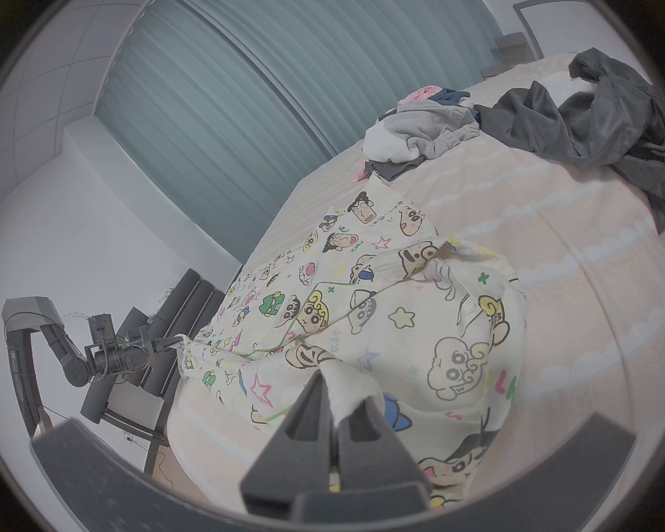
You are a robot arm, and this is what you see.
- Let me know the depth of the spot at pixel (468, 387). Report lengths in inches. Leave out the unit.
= 4
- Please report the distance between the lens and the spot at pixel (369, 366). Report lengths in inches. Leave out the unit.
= 6
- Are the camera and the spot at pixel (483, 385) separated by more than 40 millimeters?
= Yes
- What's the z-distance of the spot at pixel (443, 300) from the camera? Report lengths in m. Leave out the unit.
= 0.15
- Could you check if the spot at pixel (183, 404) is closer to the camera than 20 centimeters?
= No
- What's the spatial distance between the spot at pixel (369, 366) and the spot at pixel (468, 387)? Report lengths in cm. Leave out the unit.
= 7
